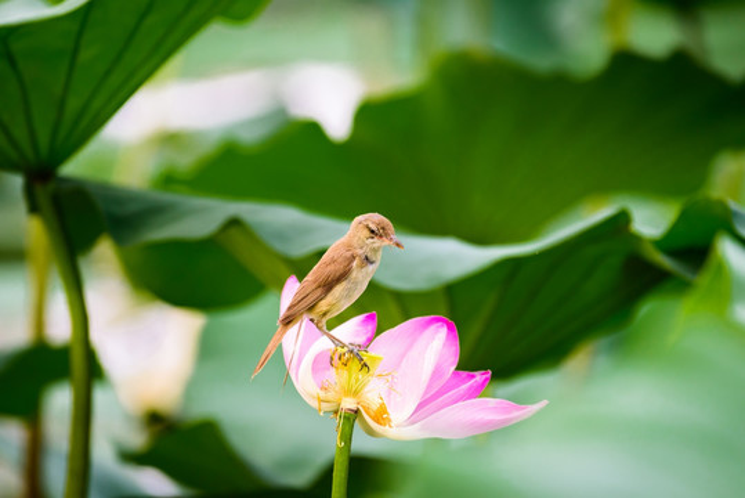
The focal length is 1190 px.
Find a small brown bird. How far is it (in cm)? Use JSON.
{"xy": [336, 280], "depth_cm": 94.4}
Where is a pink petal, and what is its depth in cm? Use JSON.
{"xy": [467, 419], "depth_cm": 88.9}
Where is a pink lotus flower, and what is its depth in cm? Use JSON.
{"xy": [394, 379], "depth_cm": 94.0}
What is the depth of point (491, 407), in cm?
88.8
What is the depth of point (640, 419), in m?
1.18
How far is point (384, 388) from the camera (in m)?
0.94
